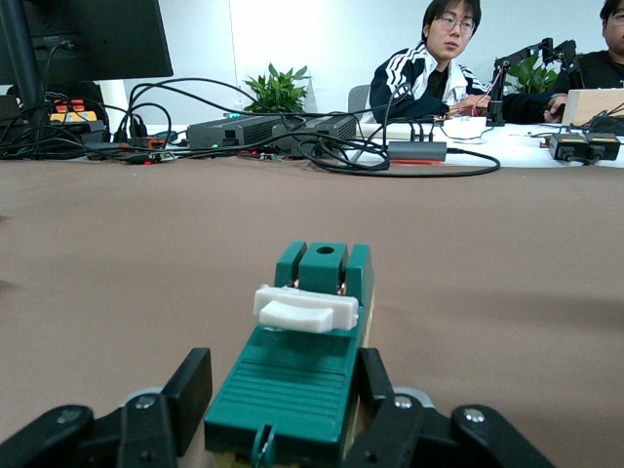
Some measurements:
nearer to lens (the surface at x=511, y=266 / the surface at x=245, y=397):
surface at x=245, y=397
the surface at x=566, y=118 vs the surface at x=106, y=325 farther:
surface at x=566, y=118
farther from viewpoint the surface at x=197, y=255 vs the surface at x=243, y=409:
surface at x=197, y=255
Euclidean the surface at x=511, y=266–the surface at x=470, y=238 (centimeters):
5
the surface at x=470, y=238 range from camera (centimeters):
32
